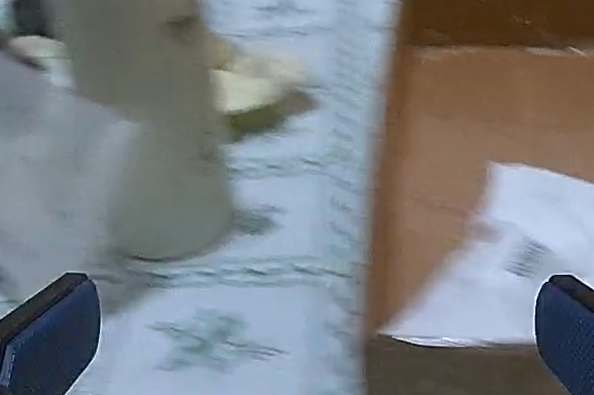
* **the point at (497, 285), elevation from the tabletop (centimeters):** 3.4
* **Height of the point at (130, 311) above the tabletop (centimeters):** 0.0
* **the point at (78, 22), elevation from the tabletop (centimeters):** 11.0
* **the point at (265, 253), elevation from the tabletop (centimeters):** 0.0
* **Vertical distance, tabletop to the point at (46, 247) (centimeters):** 3.1
